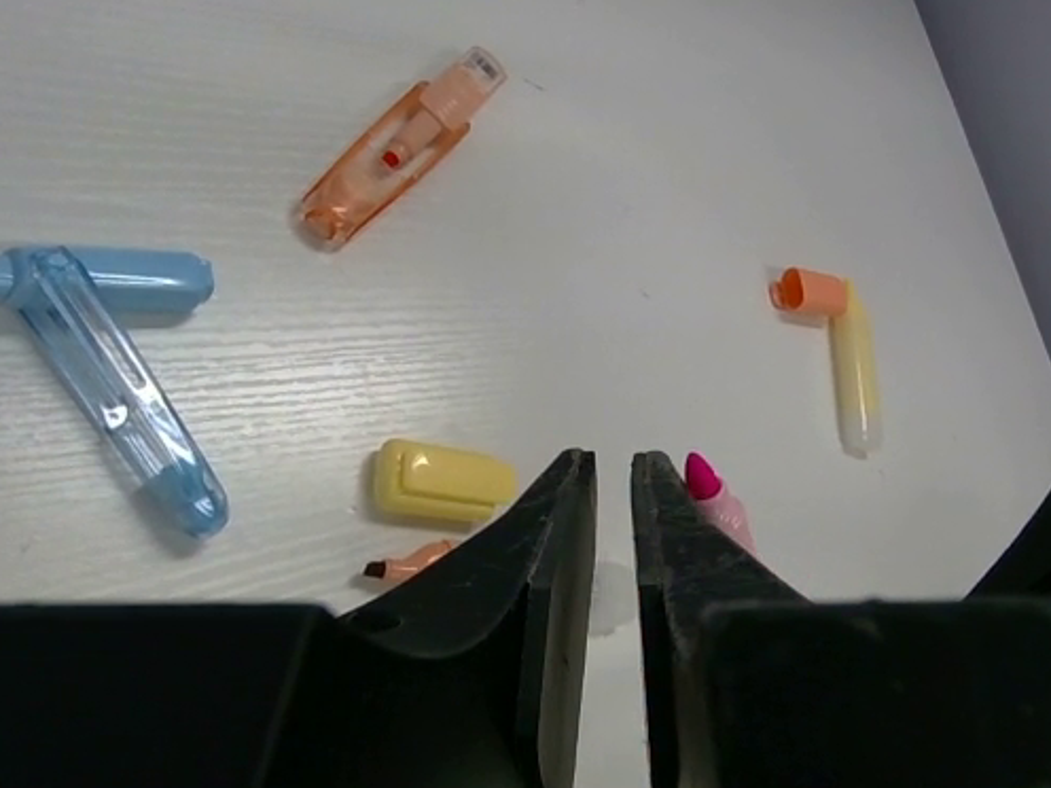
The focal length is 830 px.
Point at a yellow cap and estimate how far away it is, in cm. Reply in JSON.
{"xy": [422, 479], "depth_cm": 26.3}
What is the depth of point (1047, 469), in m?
0.60
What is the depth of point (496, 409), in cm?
30.8
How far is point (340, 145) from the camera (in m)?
0.30
